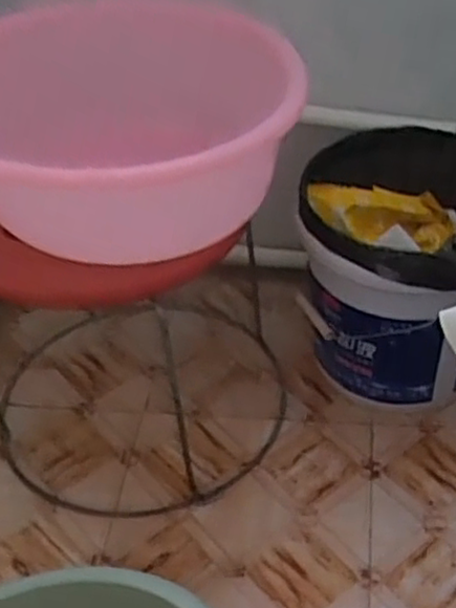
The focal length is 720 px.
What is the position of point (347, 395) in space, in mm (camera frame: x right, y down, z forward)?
(154, 119, 914)

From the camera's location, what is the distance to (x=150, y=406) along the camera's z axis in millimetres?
942

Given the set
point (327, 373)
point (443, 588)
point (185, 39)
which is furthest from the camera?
point (327, 373)

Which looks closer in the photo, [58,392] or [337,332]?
[337,332]

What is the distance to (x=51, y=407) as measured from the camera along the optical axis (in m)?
0.97

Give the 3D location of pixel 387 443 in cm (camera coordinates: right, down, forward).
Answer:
(20.1, 17.7, 88.4)

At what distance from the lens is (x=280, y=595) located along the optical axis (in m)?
0.72

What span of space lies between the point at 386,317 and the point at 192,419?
291 mm

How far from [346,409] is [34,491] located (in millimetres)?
390

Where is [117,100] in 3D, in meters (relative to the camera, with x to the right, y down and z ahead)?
(-0.122, -0.228, 0.921)

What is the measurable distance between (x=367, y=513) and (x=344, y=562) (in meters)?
0.07

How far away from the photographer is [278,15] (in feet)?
3.31

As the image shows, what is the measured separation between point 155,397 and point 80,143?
0.33 metres

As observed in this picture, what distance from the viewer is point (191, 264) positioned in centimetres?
67.3

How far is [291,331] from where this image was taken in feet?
3.29

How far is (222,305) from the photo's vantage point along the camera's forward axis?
1.09m

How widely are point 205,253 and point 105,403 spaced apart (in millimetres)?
364

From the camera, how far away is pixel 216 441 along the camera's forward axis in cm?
89.8

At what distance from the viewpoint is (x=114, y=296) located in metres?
0.68

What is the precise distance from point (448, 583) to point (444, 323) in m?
0.39

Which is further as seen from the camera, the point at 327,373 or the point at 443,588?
the point at 327,373

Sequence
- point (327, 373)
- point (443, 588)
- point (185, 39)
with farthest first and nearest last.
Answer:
point (327, 373)
point (185, 39)
point (443, 588)
